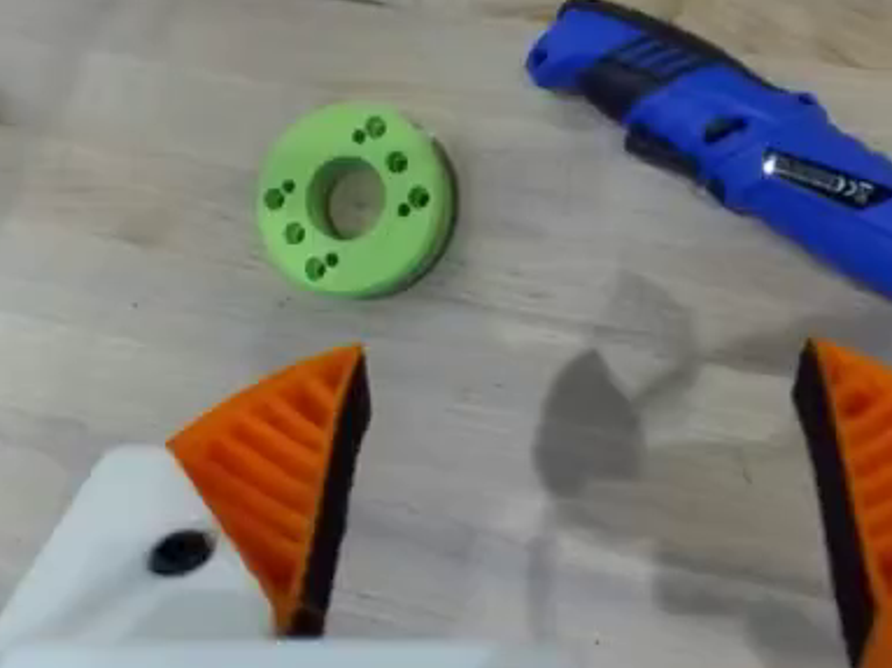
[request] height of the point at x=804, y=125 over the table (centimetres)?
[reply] 3.7 centimeters
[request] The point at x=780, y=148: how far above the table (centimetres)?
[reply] 4.2 centimeters
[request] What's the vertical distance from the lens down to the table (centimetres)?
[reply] 37.8 centimeters
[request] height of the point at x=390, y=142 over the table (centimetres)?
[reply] 2.1 centimeters
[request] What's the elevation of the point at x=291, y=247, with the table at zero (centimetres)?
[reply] 1.9 centimeters
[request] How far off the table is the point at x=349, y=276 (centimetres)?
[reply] 2.1 centimeters
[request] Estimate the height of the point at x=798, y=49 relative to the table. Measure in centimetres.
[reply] 0.0 centimeters
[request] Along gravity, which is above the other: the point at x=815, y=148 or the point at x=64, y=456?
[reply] The point at x=815, y=148
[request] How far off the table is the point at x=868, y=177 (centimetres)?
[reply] 4.2 centimeters
